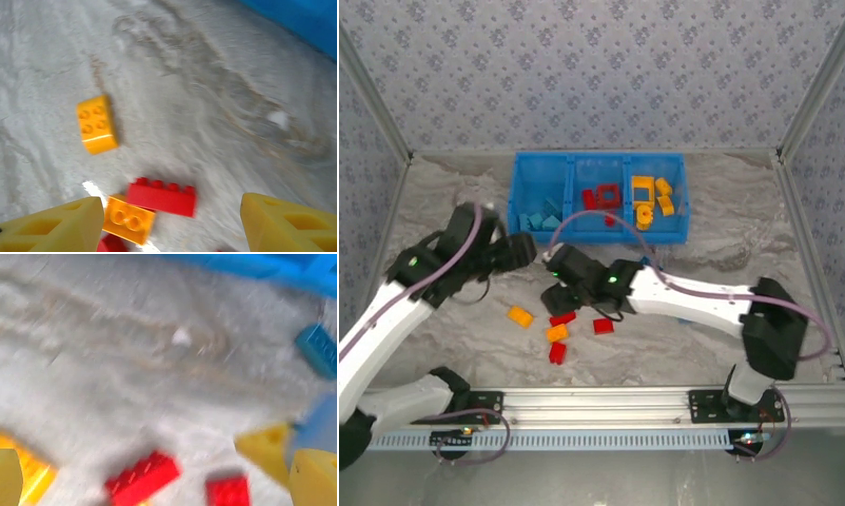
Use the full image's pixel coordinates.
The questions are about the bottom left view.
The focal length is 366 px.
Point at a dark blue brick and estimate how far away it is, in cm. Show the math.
Position in the image: (322, 350)
Edge pixels: (308, 363), (335, 342)
Size in the image = √((335 − 308)² + (363 − 342)²) = 34 px
Real size ≈ 3.9 cm
Depth = focal length × real size / size in the image = 366 × 3.9 / 34 = 42.0 cm
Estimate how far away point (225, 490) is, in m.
0.345
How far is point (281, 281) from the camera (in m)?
0.396
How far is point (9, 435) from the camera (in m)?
0.301
